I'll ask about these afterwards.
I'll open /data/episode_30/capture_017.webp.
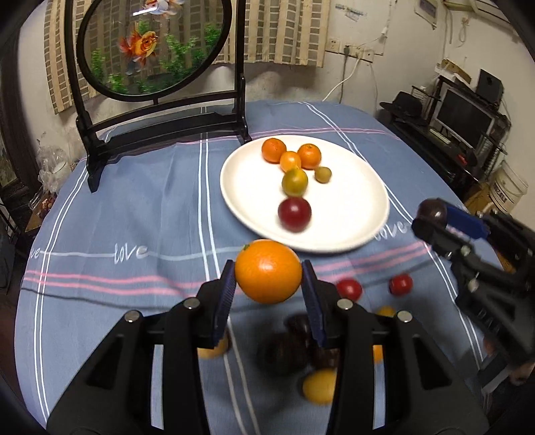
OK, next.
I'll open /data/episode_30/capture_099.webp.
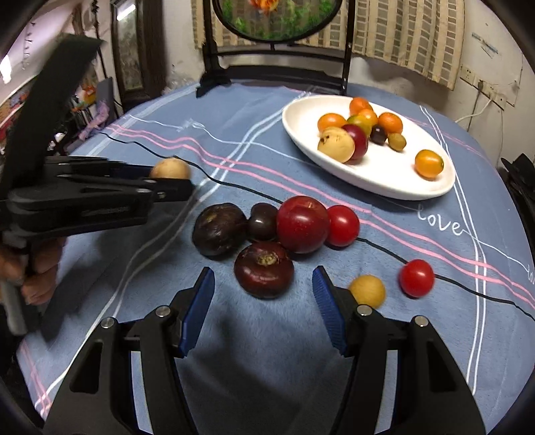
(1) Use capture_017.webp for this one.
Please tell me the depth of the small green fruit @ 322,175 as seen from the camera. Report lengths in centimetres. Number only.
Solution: 31.8
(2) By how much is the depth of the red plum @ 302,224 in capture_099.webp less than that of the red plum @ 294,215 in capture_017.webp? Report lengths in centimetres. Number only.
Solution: 10.9
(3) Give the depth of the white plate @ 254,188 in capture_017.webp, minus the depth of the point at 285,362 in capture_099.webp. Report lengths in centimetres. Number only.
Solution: 20.7
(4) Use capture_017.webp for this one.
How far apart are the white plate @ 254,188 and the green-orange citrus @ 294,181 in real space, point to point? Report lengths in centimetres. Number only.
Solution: 6.5
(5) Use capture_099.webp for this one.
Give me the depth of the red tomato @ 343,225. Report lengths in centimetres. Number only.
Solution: 14.3
